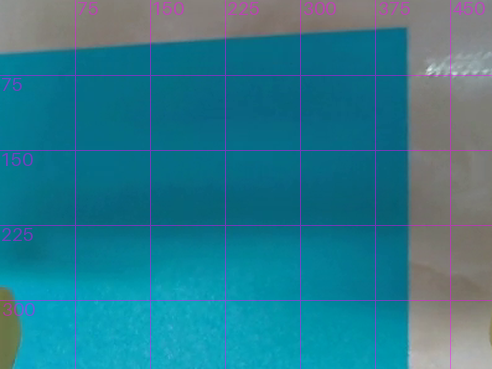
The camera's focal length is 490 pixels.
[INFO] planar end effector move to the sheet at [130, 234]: 2.7 cm left / 0.6 cm up
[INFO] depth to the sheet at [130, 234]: 10.5 cm
